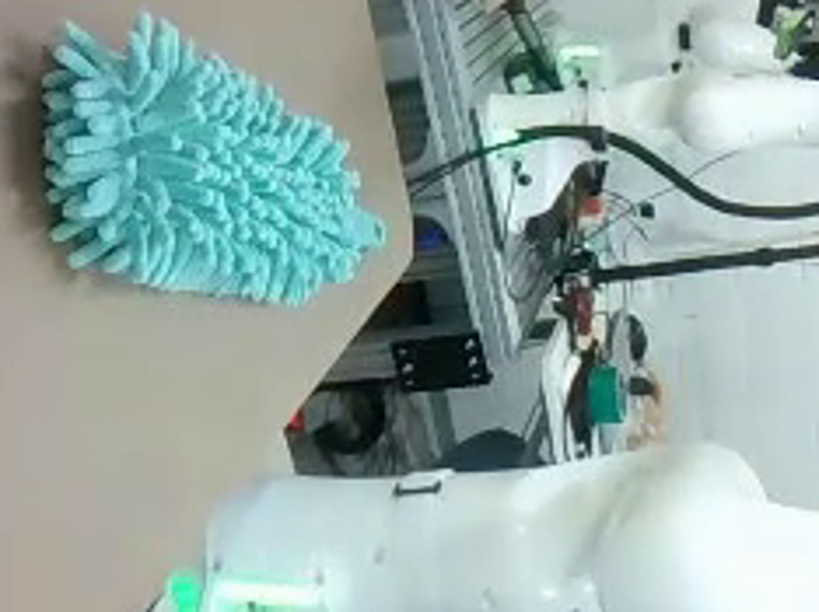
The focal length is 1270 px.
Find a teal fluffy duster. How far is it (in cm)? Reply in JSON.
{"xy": [194, 187], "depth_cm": 55.7}
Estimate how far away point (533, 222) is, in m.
2.019
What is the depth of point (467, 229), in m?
1.883
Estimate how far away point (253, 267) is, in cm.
64.7
